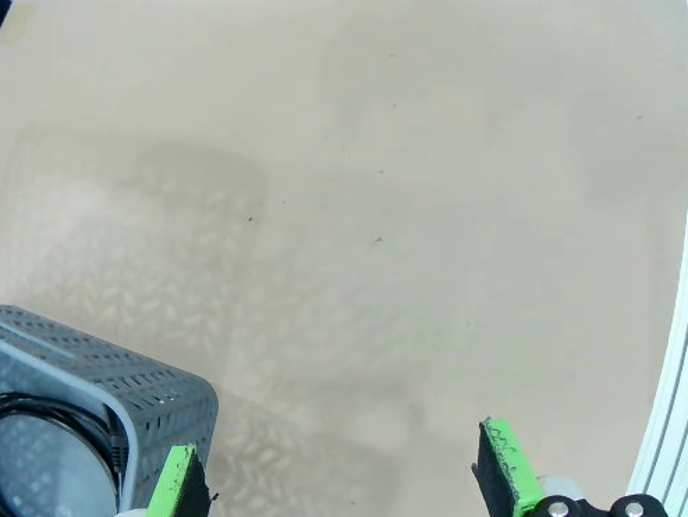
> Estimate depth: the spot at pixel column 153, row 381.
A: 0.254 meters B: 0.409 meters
A
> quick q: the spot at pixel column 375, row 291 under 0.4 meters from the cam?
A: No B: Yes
B
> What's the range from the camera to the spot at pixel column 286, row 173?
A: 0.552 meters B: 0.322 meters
B
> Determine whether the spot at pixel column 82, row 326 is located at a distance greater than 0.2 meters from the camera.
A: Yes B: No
A
